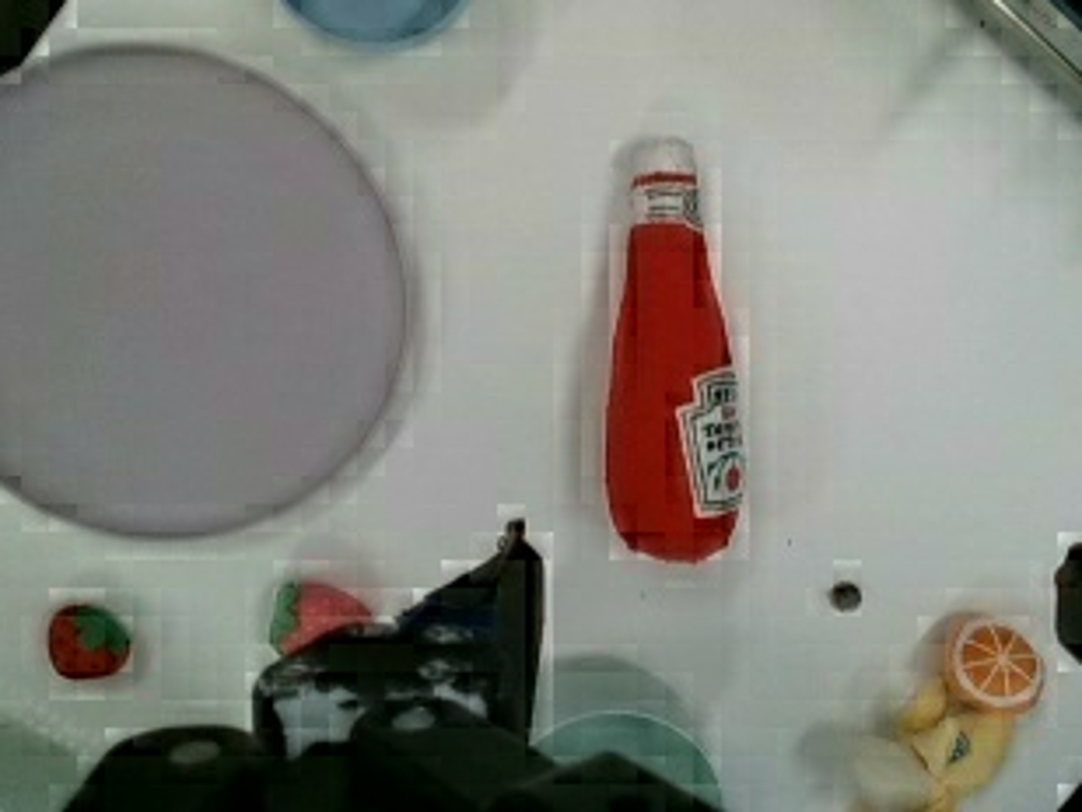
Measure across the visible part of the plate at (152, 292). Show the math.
Real size ≈ 23.2 cm
Edge pixels: (150, 50), (150, 533)
Apparent size = 533 − 50 = 483 px
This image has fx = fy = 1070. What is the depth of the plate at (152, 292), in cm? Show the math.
Distance = focal length × real size ÷ apparent size = 1070 × 23.2 ÷ 483 = 51.4 cm
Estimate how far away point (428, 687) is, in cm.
10.8
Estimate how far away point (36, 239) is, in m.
0.525
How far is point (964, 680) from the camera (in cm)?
51.1
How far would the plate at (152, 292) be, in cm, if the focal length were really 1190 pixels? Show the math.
Distance = focal length × real size ÷ apparent size = 1190 × 23.2 ÷ 483 = 57.2 cm
